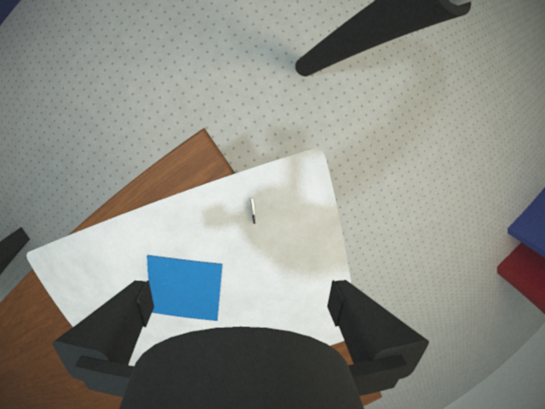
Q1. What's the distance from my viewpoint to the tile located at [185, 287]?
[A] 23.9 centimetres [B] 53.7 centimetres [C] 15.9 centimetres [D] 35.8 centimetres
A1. D

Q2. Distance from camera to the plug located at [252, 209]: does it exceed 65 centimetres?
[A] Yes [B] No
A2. B

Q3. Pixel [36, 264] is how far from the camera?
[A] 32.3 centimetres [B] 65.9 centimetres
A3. A

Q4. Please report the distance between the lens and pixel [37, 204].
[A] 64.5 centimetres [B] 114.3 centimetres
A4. B

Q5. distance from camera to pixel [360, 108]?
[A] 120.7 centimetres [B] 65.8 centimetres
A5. A

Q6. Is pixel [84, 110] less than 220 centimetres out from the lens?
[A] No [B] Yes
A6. B

